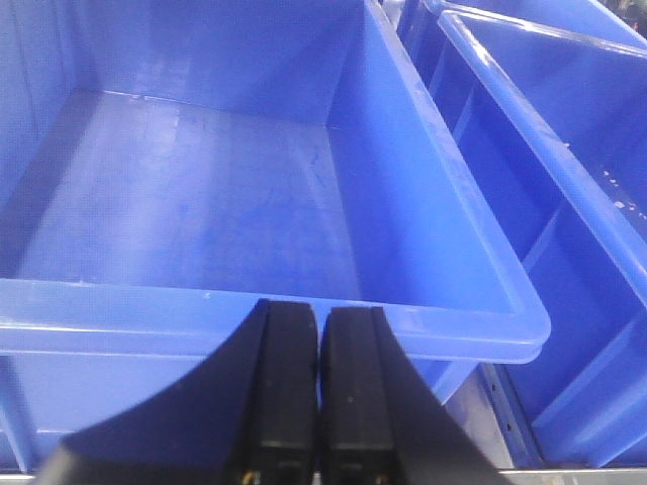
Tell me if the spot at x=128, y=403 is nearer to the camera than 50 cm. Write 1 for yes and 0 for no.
1
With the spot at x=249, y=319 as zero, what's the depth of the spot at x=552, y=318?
roughly 25.9 cm
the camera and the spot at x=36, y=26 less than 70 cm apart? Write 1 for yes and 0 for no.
1
